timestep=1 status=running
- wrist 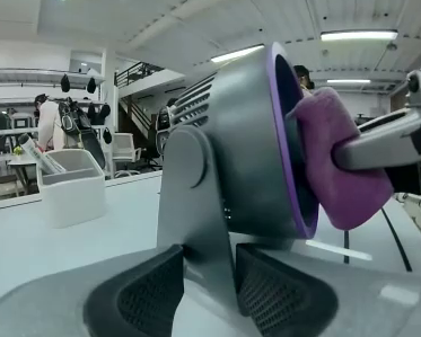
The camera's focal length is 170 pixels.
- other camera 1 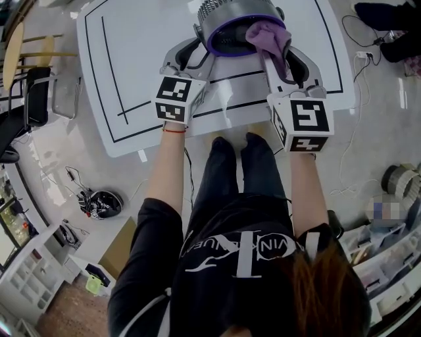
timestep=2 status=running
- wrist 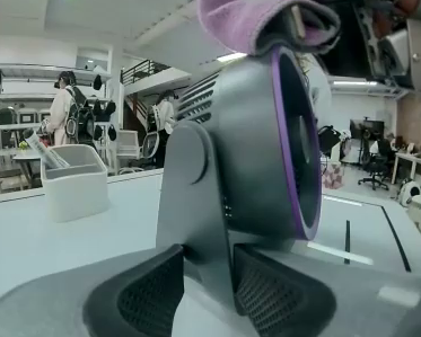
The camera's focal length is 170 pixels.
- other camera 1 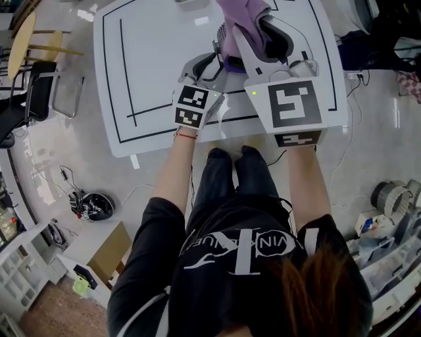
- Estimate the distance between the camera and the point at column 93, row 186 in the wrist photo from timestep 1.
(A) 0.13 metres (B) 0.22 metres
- (B) 0.22 metres
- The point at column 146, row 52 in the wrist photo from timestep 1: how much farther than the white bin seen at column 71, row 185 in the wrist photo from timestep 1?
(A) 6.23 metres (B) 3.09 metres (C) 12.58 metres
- (B) 3.09 metres
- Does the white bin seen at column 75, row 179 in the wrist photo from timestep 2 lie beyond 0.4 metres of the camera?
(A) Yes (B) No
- (B) No
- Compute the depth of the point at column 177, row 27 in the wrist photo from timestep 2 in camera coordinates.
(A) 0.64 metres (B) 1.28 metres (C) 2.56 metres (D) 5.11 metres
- (C) 2.56 metres
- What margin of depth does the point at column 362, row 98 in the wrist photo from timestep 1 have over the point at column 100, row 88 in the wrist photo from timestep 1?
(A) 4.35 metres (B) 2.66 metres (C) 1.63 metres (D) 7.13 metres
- (C) 1.63 metres
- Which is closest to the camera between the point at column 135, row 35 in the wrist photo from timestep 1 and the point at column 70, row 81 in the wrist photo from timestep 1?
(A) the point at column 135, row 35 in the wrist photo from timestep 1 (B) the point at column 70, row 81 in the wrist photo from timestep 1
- (B) the point at column 70, row 81 in the wrist photo from timestep 1
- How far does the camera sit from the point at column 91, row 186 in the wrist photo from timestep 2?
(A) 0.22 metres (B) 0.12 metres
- (A) 0.22 metres
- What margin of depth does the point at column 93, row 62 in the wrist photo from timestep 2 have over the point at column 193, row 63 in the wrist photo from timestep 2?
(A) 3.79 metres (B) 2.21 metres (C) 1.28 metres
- (B) 2.21 metres
